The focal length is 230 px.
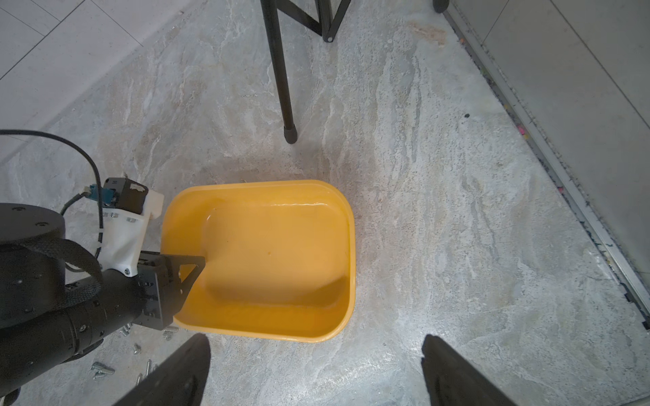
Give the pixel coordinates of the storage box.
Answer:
(350, 246)

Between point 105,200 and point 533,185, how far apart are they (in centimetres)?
49.1

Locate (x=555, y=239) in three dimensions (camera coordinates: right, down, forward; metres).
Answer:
(0.272, 0.026, 0.258)

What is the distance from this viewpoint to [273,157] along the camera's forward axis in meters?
0.34

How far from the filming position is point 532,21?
260 mm

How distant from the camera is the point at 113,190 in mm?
257

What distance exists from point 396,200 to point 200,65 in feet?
1.24

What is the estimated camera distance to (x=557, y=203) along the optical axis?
0.26 metres

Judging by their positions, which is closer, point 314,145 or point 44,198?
point 314,145

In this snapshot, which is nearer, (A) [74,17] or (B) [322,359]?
(B) [322,359]

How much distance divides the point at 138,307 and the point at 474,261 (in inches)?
15.21

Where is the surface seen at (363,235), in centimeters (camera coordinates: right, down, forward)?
(6.4, 2.6, 30.3)

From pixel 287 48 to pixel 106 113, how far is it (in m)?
0.35

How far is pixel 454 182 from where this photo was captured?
0.28 metres

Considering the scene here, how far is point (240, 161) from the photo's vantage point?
35.1 centimetres

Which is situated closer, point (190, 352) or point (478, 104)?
point (190, 352)

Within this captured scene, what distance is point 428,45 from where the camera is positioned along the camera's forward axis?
30.4 centimetres

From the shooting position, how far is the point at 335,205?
30.2cm
